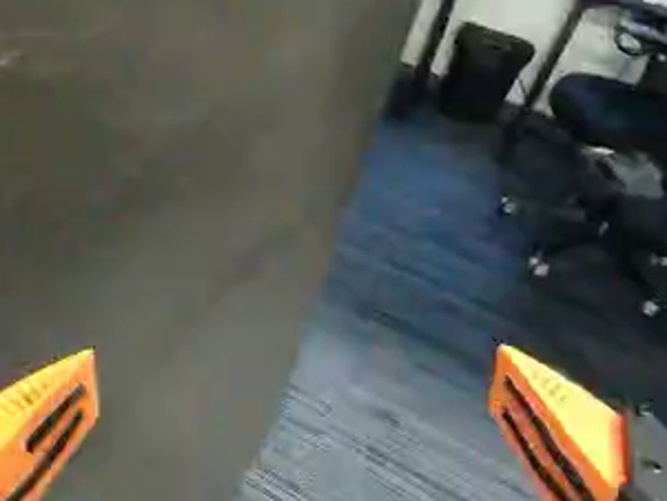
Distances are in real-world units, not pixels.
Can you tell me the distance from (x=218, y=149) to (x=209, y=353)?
219 mm

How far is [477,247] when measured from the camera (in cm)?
187.1

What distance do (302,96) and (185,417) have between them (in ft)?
0.975

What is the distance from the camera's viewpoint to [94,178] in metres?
0.202

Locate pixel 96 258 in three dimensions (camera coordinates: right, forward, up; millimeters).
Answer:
(-107, 228, -4)

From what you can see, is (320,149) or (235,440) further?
(235,440)

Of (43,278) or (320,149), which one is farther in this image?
(320,149)

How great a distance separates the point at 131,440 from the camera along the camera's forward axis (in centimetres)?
36.8

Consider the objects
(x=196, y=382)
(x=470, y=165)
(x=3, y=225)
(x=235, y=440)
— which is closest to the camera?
(x=3, y=225)

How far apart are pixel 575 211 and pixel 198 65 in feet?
7.006

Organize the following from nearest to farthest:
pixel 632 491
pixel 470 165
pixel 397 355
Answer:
pixel 632 491
pixel 397 355
pixel 470 165

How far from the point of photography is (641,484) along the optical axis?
0.122 meters

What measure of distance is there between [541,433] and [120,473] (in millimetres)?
329

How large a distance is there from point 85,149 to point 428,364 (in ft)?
4.235

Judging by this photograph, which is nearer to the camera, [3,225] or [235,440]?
[3,225]

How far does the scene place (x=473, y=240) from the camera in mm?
1896

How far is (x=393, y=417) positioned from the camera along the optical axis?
1.235m

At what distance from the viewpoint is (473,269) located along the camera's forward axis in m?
1.772

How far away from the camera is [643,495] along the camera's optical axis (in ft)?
0.400

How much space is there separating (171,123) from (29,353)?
0.118 m

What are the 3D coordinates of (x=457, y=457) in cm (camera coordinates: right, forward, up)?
(26.9, 120.5, -45.8)

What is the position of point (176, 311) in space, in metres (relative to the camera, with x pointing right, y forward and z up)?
(-0.105, 0.341, -0.040)

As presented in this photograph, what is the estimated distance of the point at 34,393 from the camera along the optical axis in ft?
0.459
